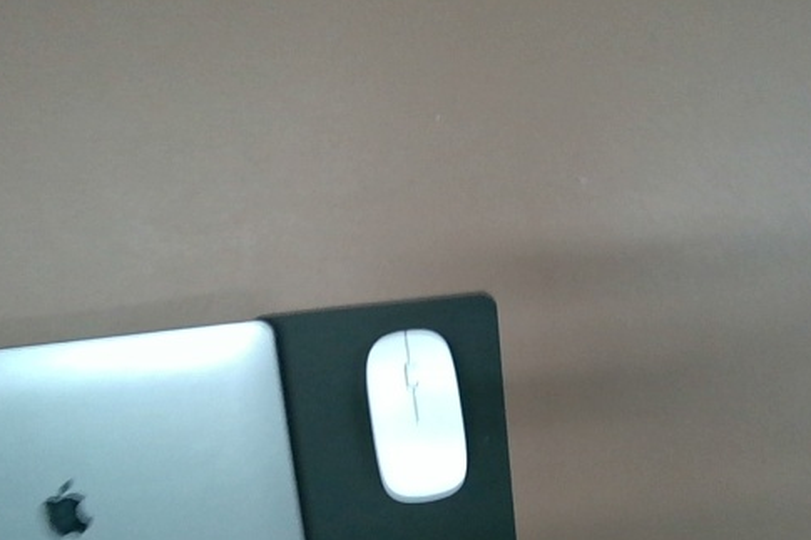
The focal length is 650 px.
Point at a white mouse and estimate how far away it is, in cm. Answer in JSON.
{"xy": [412, 385], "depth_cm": 42.2}
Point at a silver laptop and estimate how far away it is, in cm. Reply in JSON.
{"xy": [67, 468], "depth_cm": 41.4}
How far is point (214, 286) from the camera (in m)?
0.415
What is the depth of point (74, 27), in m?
0.387
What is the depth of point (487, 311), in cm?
43.2
